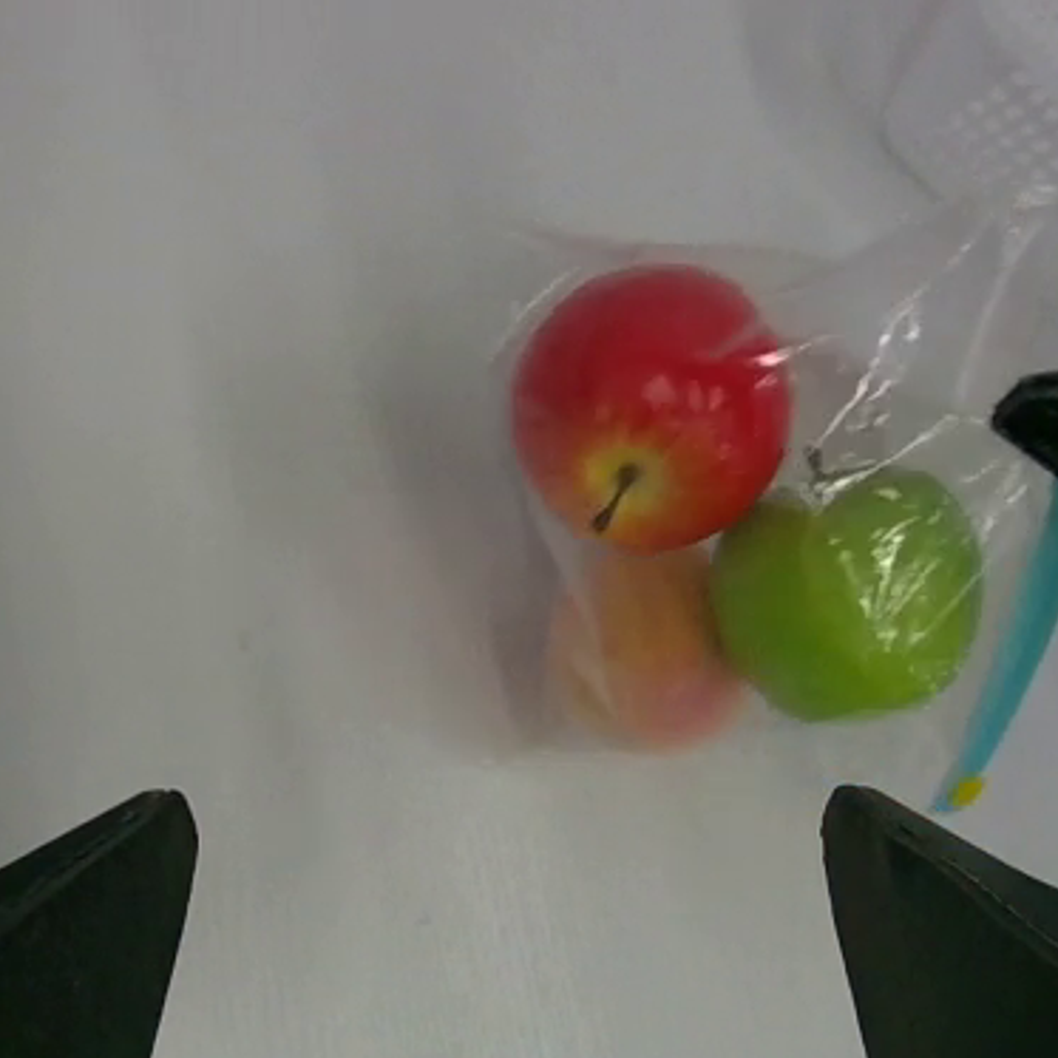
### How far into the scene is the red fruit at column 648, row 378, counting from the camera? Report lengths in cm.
about 29.3 centimetres

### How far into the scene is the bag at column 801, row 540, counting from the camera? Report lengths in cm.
about 32.3 centimetres

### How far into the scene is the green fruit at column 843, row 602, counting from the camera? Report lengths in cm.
about 31.8 centimetres

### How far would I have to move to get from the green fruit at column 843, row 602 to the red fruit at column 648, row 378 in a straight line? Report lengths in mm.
about 87 millimetres

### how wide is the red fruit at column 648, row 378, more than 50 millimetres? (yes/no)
yes

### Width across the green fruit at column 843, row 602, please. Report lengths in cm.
about 7.9 centimetres

